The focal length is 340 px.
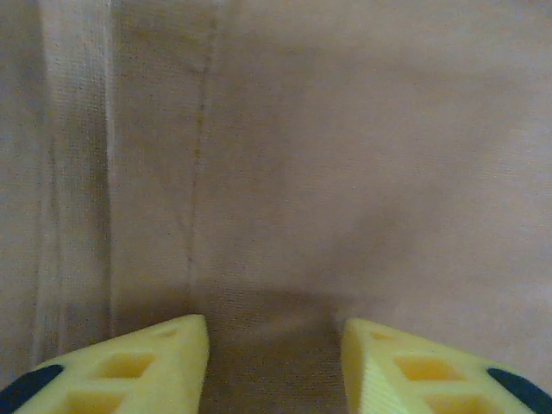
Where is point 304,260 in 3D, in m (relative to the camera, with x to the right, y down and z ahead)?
(0.010, 0.015, 0.102)

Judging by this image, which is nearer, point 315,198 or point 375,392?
point 375,392

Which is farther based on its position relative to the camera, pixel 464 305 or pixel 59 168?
pixel 464 305

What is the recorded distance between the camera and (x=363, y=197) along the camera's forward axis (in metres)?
0.11

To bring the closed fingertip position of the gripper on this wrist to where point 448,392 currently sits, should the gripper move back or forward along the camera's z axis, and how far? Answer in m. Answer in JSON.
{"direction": "back", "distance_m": 0.036}

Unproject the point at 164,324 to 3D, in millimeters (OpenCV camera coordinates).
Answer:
(-27, 29, 85)

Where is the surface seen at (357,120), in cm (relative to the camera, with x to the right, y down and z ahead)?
(2.6, -2.7, 10.2)

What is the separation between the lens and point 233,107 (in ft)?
0.30

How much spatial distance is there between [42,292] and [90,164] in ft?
0.12

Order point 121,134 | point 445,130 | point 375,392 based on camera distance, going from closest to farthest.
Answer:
point 375,392 < point 121,134 < point 445,130

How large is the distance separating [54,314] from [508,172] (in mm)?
154

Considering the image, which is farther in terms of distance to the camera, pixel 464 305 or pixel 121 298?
pixel 464 305

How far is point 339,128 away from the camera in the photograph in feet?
0.33

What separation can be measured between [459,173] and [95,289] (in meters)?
0.12

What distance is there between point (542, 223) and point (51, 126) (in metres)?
0.17

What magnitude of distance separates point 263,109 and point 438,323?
0.10m

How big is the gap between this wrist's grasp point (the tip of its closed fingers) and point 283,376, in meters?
0.02

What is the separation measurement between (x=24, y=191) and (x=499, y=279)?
6.23 inches

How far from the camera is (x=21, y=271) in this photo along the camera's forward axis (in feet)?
0.29

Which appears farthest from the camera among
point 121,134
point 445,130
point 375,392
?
point 445,130

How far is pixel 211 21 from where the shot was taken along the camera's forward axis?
0.09 m

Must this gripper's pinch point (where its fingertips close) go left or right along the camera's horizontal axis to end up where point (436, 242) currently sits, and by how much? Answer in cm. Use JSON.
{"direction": "right", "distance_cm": 5.6}

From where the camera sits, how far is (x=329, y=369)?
0.359 ft

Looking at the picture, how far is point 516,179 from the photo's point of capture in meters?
0.12

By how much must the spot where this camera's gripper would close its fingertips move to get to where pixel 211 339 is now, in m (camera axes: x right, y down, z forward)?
(-0.018, 0.003, 0.004)

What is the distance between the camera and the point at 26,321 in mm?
90

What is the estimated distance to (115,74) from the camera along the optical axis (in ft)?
0.28
